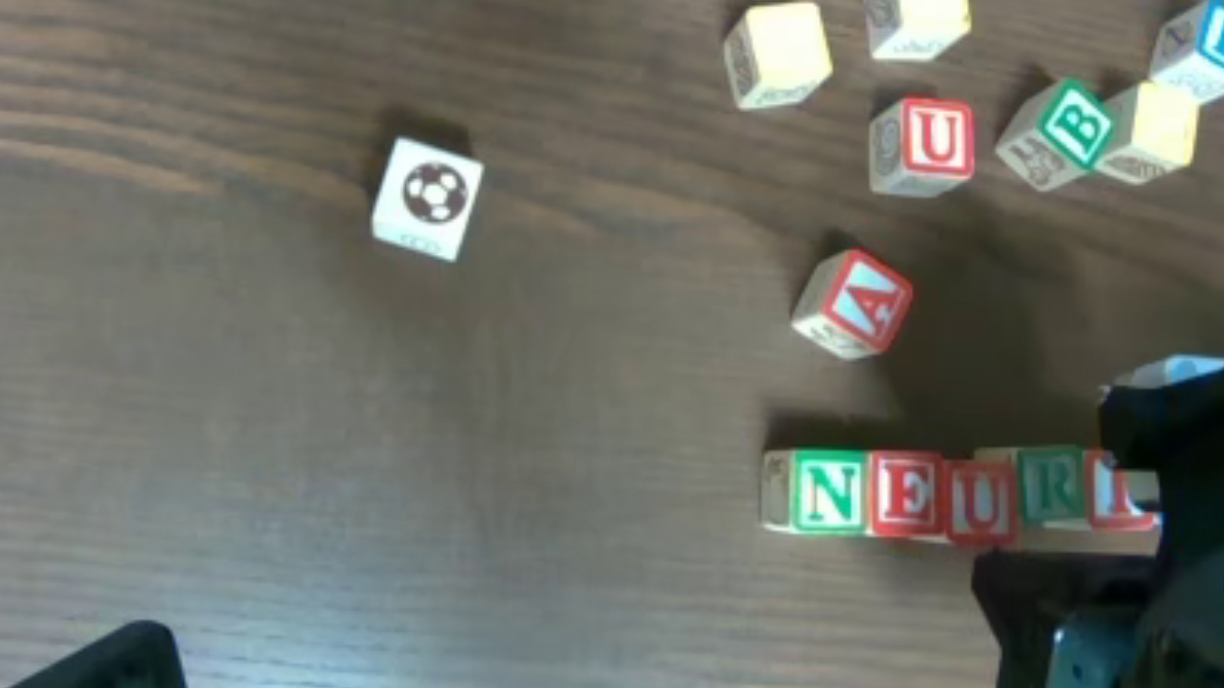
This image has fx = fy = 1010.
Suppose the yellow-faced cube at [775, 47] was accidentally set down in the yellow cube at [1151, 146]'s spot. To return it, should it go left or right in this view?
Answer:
Left.
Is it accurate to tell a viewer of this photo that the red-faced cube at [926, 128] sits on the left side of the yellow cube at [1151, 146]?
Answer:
Yes.
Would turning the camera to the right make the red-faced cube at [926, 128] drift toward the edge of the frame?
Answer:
No.
